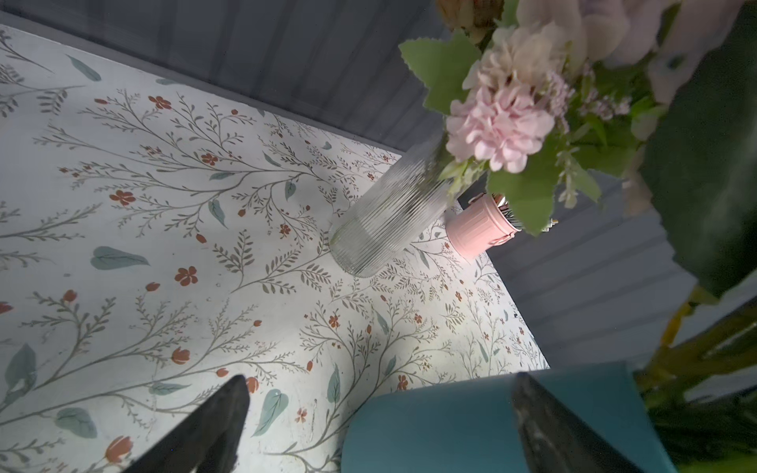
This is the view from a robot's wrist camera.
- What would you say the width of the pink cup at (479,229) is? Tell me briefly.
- Around 10.9 cm across.
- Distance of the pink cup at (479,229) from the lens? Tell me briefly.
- I'd say 50.5 cm.
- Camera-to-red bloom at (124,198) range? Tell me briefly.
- It's about 22.1 cm away.
